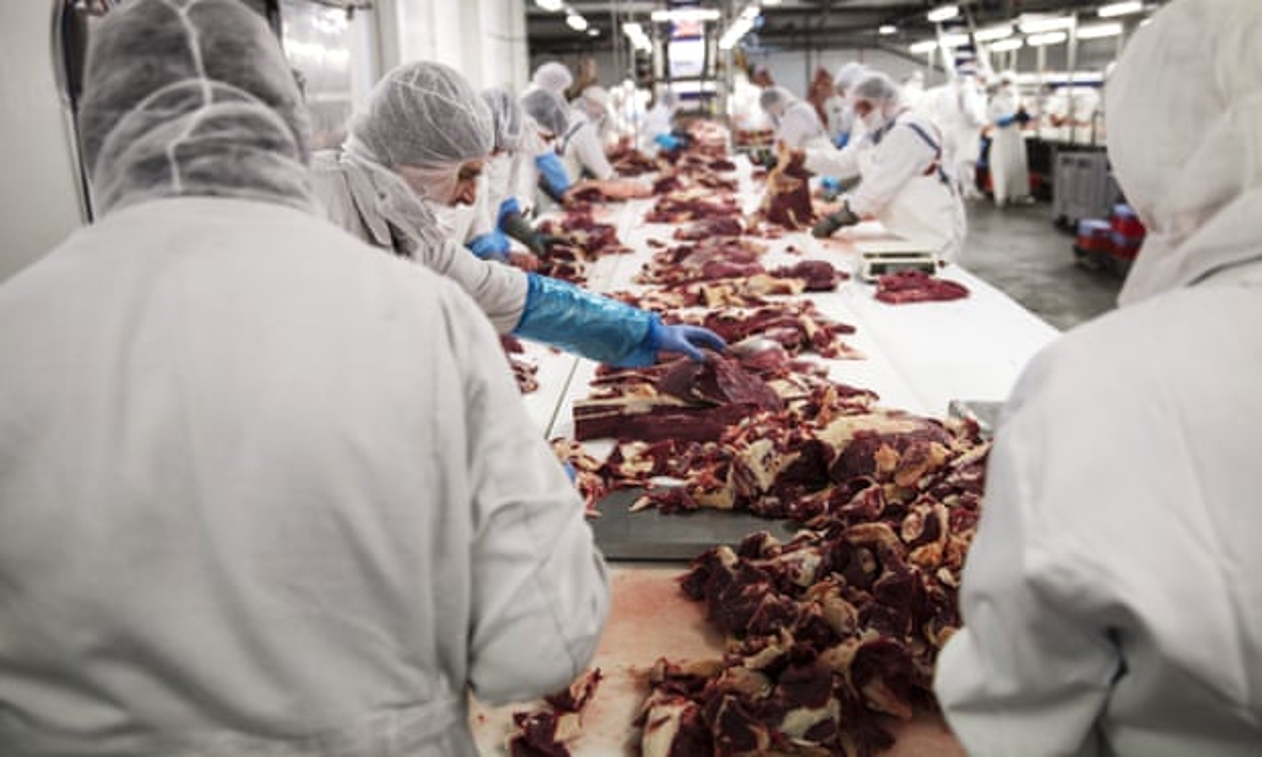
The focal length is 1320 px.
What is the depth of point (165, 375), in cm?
119.2
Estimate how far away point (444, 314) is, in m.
1.262
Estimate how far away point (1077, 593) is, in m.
1.207
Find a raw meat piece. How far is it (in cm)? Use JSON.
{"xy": [916, 287], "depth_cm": 323.3}
